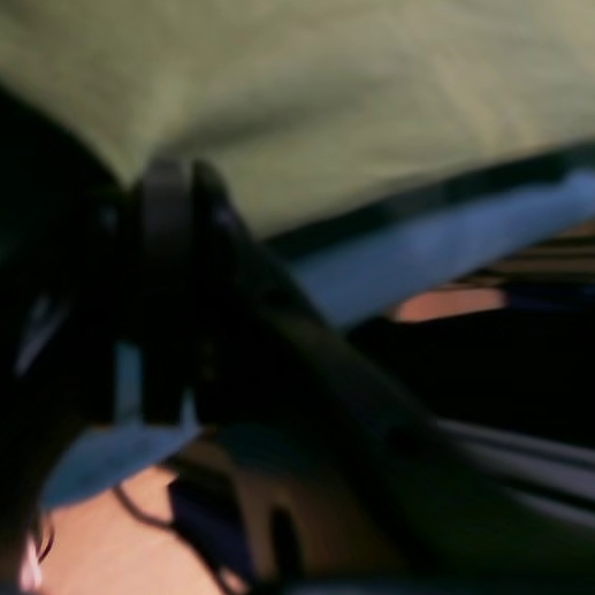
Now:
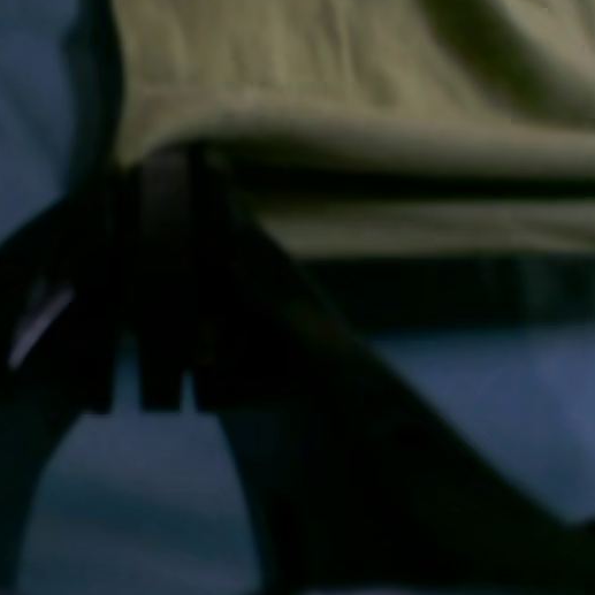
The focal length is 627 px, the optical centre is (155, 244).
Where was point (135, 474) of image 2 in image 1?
out of view
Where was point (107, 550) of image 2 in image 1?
out of view
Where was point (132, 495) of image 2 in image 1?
out of view
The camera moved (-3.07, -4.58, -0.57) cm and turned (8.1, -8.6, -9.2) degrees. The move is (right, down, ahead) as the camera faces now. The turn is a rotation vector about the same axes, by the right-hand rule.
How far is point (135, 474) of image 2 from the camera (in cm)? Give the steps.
In image 1: out of view, so can't triangulate
Depth by eye ≈ 16.8 cm
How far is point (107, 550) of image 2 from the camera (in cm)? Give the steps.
In image 1: out of view, so can't triangulate
Depth by eye ≈ 16.3 cm
